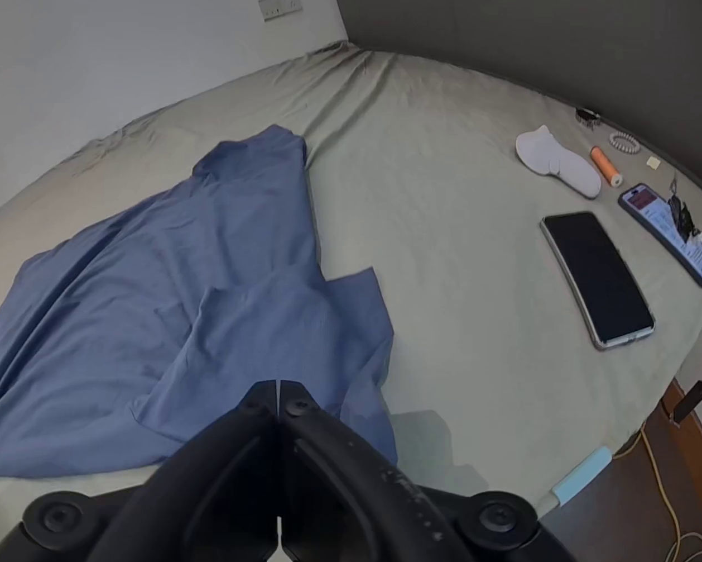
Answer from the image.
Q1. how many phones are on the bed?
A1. there are two phones.

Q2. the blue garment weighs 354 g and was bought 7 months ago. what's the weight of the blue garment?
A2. it weighs 354 g.

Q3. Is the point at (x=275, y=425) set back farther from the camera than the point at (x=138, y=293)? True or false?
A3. False

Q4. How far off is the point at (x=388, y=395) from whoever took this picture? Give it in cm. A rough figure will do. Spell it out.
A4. Twenty-three centimetres

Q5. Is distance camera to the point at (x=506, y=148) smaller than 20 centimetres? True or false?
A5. False

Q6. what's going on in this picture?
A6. a black gripper is reaching over a bed with a pale sheet, where a blue garment is spread out and some small items lie along the right side.

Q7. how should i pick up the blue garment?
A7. pinch a raised fold of the fabric and lift it slowly so it doesn't drag other things along.

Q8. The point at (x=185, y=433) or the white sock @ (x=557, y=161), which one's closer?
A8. The point at (x=185, y=433)

